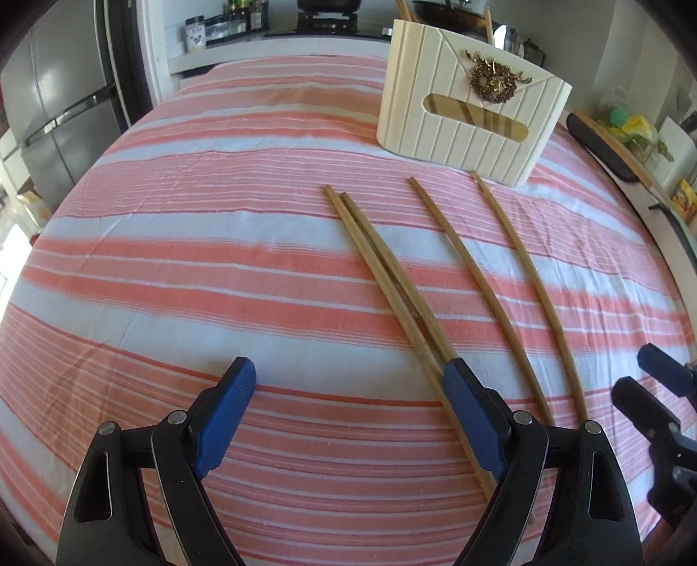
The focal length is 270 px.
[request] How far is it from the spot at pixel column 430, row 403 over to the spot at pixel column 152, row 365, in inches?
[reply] 5.4
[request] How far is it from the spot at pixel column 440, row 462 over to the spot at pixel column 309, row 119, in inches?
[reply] 11.9
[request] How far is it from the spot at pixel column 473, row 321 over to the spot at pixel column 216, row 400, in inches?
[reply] 5.1
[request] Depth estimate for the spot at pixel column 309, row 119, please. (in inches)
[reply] 9.8
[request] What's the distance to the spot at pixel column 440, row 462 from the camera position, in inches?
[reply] 3.8
